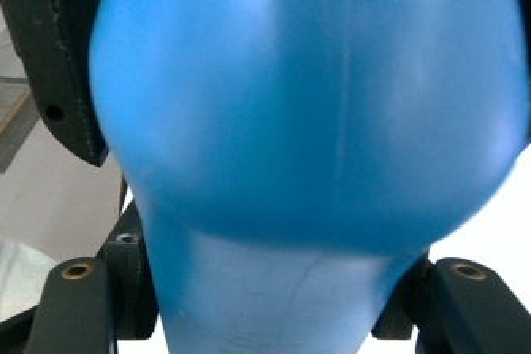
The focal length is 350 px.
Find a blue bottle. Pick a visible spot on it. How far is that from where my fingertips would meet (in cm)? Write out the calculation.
Where the fingertips would meet: at (245, 210), depth: about 11.2 cm
Blue bottle: at (313, 121), depth: about 4.0 cm
Ahead = object depth - fingertip depth = 4.0 - 11.2 = -7.2 cm
Right of the fingertips: about 0.2 cm
Down from the fingertips: about -1.5 cm
Total distance = sqrt(ahead^2 + right^2 + down^2) = sqrt((-7.2)^2 + 0.2^2 + (-1.5)^2) = 7.4 cm
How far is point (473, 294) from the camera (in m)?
0.063
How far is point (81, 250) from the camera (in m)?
1.023
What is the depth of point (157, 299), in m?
0.079
